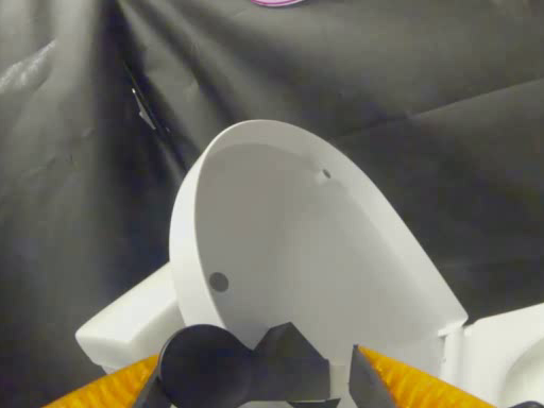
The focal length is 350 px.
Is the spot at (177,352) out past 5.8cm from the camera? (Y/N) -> Y
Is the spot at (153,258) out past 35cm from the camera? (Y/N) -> Y
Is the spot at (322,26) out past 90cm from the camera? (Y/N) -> N
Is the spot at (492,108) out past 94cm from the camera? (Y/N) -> N
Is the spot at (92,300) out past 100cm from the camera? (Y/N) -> N
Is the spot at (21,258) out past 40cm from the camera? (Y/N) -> Y
